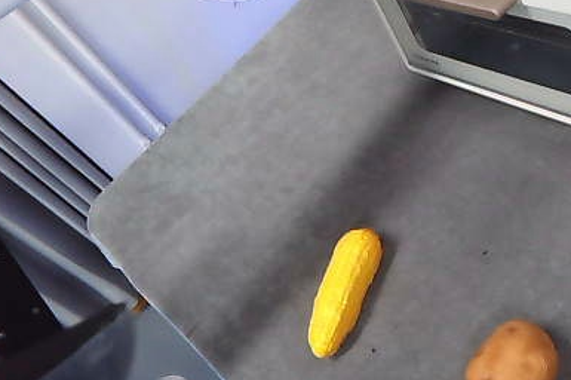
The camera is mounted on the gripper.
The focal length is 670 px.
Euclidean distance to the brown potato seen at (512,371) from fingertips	0.40 metres
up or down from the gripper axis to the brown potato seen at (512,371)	down
